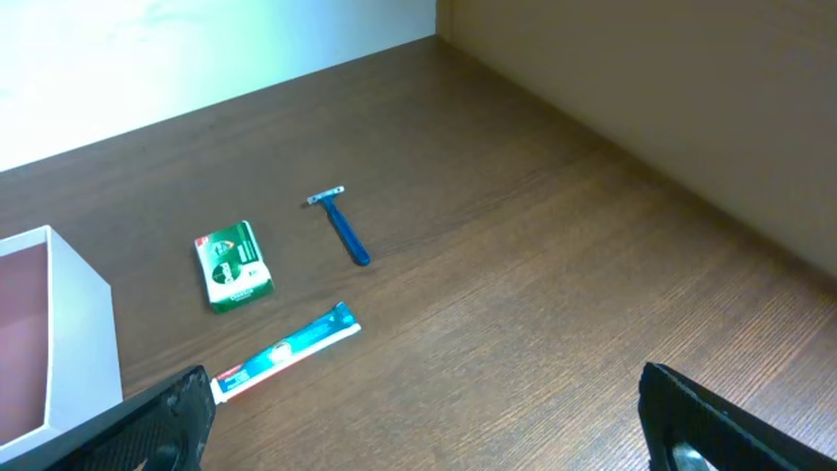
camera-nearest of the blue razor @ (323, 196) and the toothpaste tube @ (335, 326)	The toothpaste tube
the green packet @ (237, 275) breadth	5.5 centimeters
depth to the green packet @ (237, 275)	40.2 centimeters
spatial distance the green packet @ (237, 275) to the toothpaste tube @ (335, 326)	10.8 centimeters
